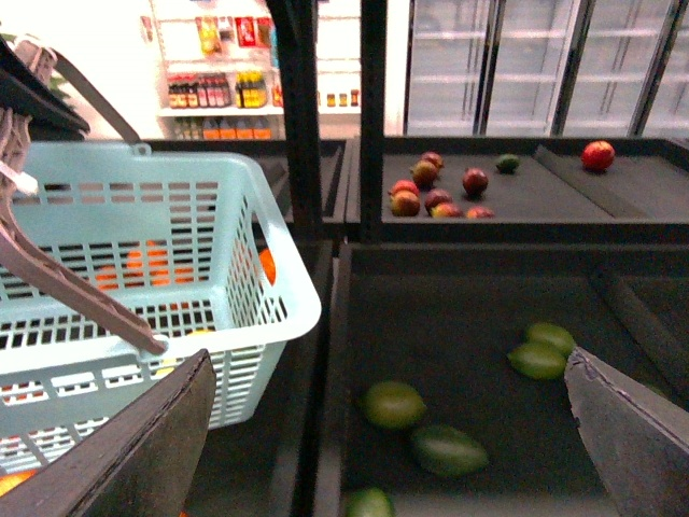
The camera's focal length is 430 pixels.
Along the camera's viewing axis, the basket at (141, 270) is fifty-two centimetres out.
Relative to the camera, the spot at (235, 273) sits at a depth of fifty-two centimetres.
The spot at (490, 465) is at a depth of fifty-three centimetres.
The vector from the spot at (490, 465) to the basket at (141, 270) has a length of forty-nine centimetres.
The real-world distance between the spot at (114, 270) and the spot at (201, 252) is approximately ten centimetres.
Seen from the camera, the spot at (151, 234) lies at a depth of fifty-one centimetres.
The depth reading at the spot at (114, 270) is fifty-one centimetres.
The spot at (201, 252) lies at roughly fifty-five centimetres from the camera.
